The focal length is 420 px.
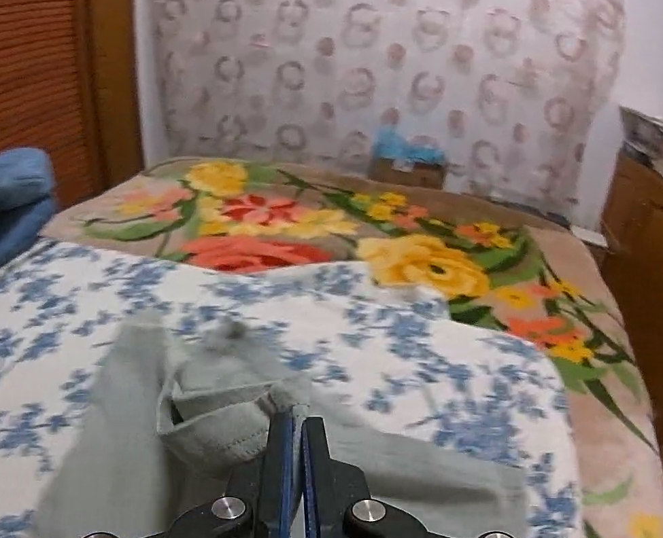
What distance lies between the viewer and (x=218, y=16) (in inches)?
70.02

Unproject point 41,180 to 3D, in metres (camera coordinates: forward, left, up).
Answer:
(0.387, 0.325, 0.112)

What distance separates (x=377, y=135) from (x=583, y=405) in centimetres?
162.0

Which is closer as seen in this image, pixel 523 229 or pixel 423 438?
pixel 423 438

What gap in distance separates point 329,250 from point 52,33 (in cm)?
104.3

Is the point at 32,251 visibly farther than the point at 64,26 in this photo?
No

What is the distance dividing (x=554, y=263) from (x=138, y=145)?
6.988 ft

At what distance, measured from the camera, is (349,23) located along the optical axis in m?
1.704

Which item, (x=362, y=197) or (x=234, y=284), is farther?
(x=362, y=197)

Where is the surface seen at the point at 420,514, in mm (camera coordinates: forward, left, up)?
(178, -47, -119)

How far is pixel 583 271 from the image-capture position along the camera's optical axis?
1025mm

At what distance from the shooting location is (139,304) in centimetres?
31.3

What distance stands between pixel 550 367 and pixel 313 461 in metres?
0.258

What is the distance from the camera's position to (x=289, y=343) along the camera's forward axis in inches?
11.35

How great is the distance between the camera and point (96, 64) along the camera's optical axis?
1092mm

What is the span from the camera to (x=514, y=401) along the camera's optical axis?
0.832 feet

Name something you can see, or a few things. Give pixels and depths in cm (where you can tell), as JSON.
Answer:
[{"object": "grey-green pants", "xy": [230, 432]}, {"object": "bright flowered blanket", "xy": [338, 234], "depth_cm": 105.8}]

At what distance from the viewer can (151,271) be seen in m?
0.356
